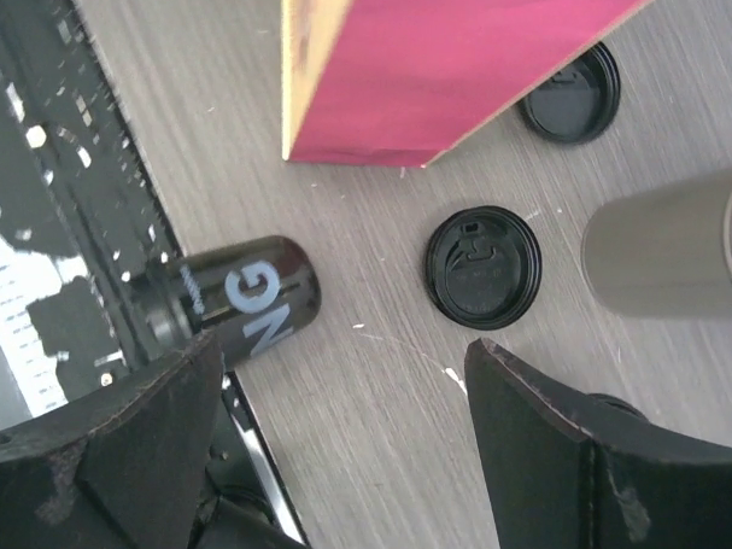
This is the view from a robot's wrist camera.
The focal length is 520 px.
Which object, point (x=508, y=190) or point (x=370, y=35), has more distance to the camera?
Looking at point (x=508, y=190) and point (x=370, y=35), the one further back is point (x=508, y=190).
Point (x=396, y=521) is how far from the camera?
Relative to the camera, point (x=396, y=521) sits at a depth of 39.2 cm.
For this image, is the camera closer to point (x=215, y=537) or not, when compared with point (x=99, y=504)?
Nope.
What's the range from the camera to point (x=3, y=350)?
Point (x=3, y=350) is at a depth of 34.1 cm.
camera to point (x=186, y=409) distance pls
The camera is separated from point (x=186, y=409) by 11.6 cm.
